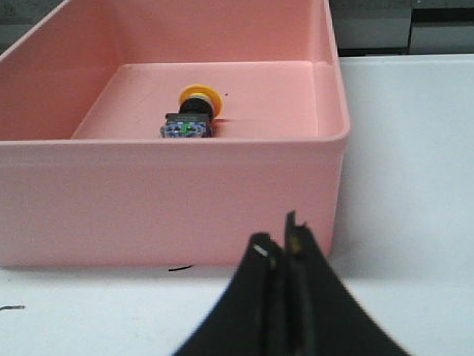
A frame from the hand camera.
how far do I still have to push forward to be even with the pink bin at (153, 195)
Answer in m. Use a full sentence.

The approach-axis offset between the TCP and the pink bin at (153, 195) is 0.157 metres.

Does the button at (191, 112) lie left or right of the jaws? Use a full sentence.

For alignment with the button at (191, 112), the direction of travel is left.

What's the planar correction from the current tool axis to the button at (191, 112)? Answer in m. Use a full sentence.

It's 0.074 metres to the left and 0.066 metres down in the gripper's frame.

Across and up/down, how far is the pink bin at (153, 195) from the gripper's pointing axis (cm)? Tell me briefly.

It's 7.1 centimetres to the left and 6.3 centimetres down.

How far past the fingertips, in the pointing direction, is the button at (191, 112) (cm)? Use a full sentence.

Ignoring sideways offset, the button at (191, 112) is ahead of the fingertips along the tool axis by 31.1 centimetres.

